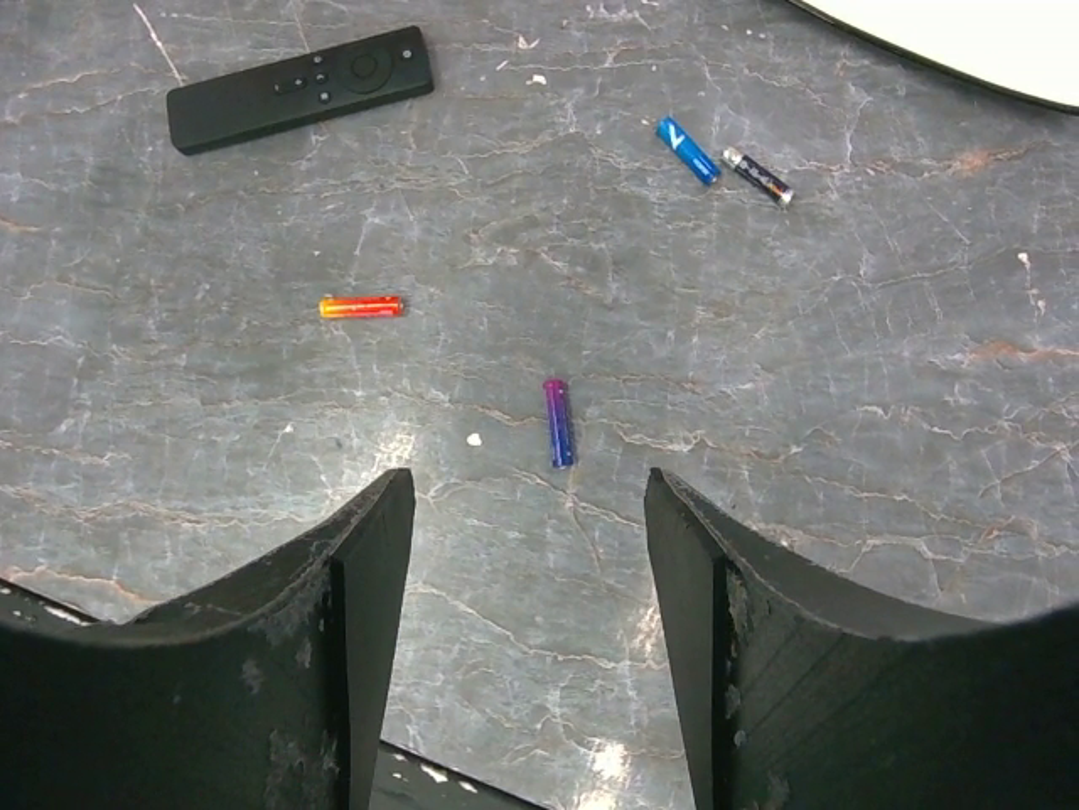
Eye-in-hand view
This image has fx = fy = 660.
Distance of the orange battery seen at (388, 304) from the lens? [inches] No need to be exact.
13 inches
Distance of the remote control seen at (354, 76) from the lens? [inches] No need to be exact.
14 inches
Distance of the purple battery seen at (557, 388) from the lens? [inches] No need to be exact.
13 inches
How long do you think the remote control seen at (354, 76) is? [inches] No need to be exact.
6 inches
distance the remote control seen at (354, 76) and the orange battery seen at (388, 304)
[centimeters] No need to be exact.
13 centimeters
